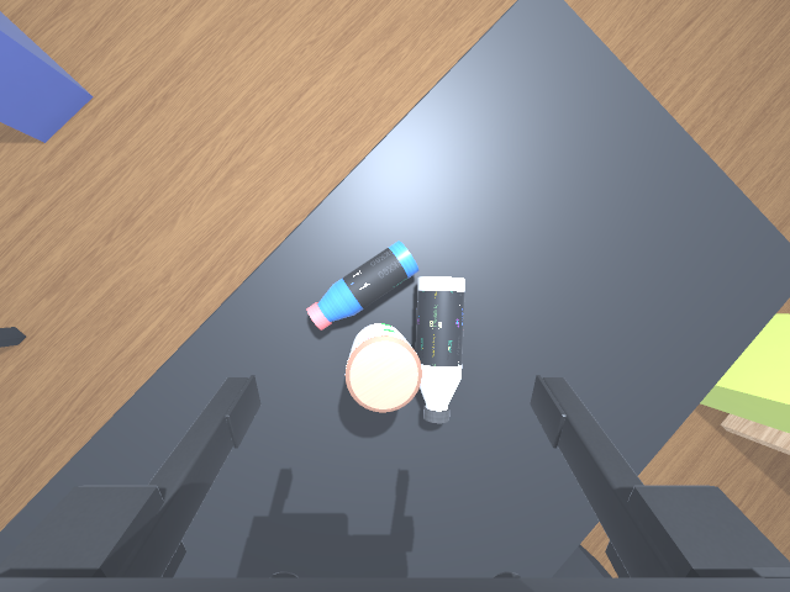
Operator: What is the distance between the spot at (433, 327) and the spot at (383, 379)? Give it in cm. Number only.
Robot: 9.8
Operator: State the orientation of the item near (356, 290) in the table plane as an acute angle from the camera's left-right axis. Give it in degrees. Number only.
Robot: 34
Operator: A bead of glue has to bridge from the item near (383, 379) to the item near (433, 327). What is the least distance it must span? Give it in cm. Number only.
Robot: 0.8
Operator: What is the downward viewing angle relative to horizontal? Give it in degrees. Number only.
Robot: 85
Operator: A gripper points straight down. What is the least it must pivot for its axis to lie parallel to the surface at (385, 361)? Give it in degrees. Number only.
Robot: 90
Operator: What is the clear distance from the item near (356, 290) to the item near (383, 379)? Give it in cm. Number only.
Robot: 2.0
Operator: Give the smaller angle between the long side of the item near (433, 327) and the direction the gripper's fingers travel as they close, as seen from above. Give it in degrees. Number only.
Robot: 88
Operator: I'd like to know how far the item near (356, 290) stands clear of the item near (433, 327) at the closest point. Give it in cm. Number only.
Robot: 0.5
